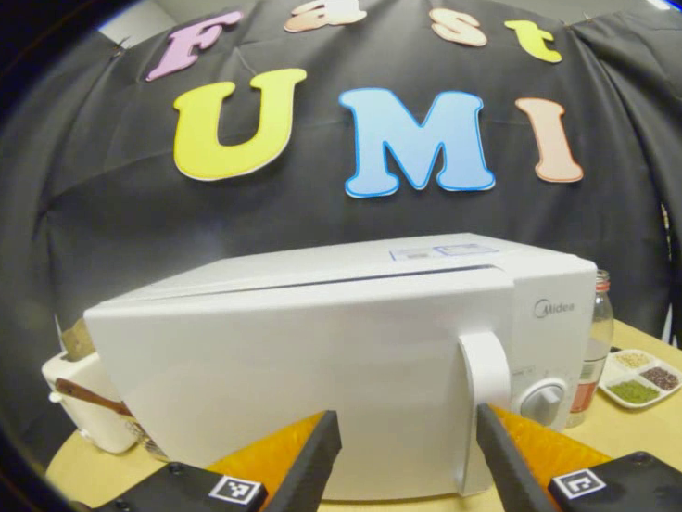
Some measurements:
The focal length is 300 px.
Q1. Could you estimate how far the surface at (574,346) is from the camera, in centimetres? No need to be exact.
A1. 16 cm

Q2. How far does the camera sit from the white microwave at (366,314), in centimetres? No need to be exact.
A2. 16 cm

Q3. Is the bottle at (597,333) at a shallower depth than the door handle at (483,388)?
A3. no

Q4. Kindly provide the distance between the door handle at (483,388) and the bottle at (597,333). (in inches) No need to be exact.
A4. 9 in

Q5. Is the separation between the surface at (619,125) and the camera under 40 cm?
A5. no

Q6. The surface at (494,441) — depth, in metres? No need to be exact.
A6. 0.09 m

